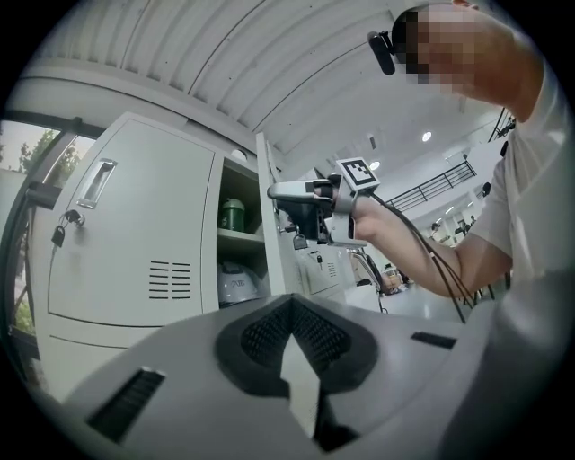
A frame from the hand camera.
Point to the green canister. [234, 216]
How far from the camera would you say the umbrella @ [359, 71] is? umbrella not found
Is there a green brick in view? no
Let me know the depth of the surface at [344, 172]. 8.2 inches
